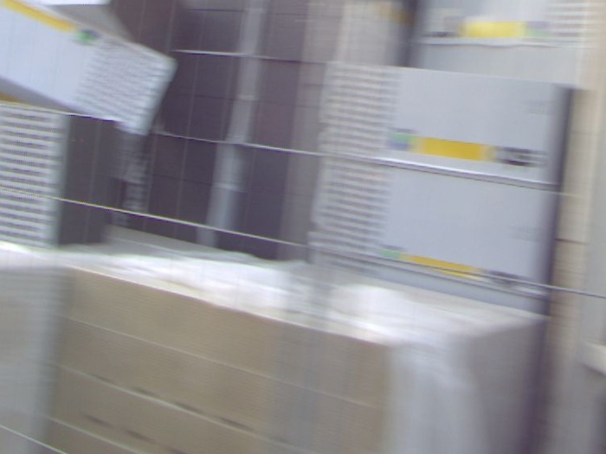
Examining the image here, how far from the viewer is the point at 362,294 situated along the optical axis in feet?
10.9

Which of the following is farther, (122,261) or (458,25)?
(458,25)

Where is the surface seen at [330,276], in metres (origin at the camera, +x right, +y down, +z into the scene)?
(0.12, 0.20, 3.63)

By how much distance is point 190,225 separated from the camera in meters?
4.21

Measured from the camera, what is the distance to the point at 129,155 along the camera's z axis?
3.86 meters

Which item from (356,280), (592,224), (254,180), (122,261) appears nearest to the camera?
(592,224)

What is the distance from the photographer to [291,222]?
12.9 feet

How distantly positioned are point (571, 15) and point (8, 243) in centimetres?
237

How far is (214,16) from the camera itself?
4139mm

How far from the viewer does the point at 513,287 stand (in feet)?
10.7

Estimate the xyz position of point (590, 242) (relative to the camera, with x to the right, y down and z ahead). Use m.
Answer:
(1.03, 0.05, 2.98)

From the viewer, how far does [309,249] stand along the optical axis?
3911 mm

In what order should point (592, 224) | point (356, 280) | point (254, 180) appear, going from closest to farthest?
point (592, 224) < point (356, 280) < point (254, 180)

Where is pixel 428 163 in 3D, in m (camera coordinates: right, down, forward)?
(0.52, -0.25, 3.48)

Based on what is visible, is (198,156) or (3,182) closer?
(3,182)

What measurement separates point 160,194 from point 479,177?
67.0 inches

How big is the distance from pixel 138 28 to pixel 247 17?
517 millimetres

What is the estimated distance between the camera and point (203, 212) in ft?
13.9

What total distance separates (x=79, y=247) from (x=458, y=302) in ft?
4.92

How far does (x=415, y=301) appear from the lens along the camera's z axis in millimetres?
3358

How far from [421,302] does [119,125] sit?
140 centimetres

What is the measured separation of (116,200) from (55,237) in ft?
1.25
